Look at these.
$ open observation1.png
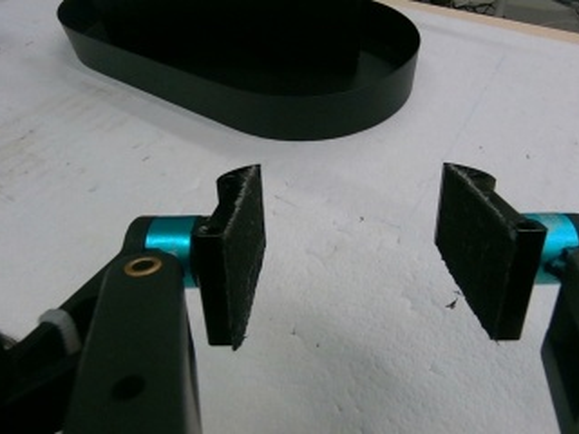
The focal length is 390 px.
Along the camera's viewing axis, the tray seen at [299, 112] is 21.8 cm out.
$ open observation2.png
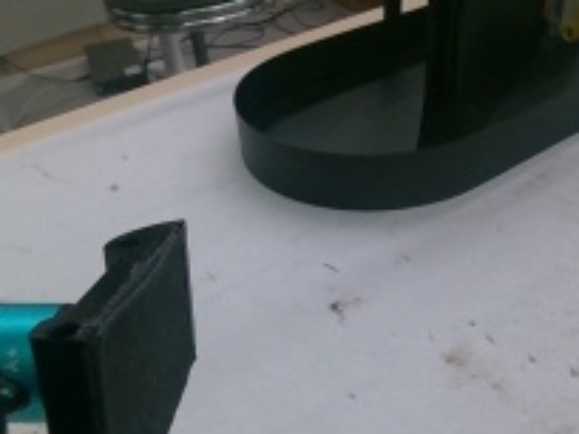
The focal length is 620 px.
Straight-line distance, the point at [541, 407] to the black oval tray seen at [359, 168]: 13.1 cm.
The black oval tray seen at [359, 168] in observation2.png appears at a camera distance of 27.8 cm.
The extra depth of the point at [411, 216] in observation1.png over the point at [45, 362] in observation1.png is 12.0 cm.
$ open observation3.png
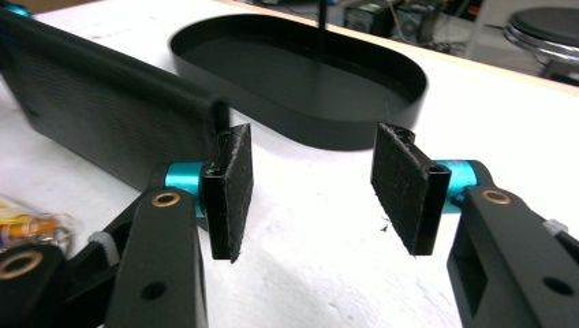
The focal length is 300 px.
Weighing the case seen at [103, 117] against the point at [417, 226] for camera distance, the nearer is the point at [417, 226].
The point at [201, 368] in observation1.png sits 14.7 cm from the camera.
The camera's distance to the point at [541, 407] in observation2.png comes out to 19.0 cm.
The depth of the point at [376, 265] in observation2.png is 25.9 cm.
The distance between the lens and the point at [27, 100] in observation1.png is 28.6 cm.
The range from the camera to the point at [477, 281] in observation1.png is 8.2 cm.
